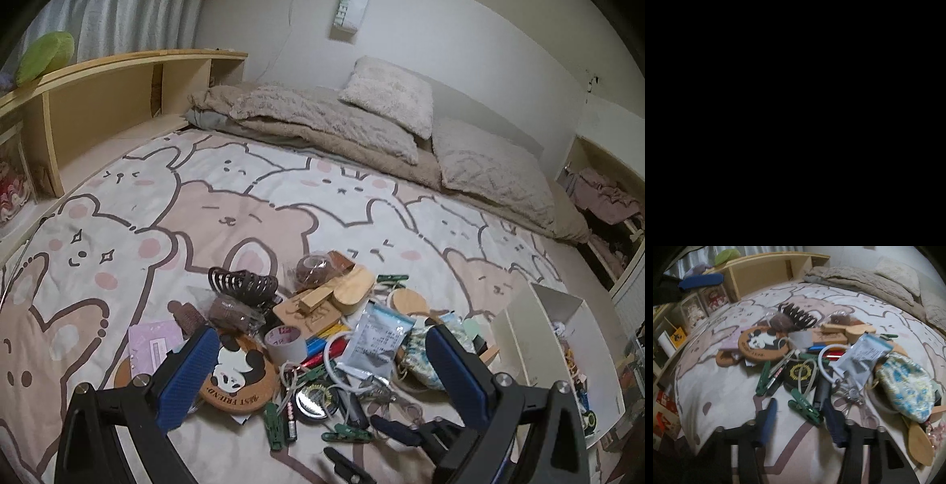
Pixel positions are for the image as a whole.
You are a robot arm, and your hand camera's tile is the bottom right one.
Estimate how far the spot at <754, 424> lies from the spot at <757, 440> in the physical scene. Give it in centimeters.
1.6
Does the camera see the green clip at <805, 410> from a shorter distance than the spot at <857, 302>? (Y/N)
Y
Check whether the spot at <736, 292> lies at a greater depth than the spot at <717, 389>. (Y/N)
Y
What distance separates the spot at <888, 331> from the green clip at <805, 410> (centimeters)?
31.5
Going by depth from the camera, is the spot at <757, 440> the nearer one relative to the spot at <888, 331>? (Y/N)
Y
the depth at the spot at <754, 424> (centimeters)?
7.4
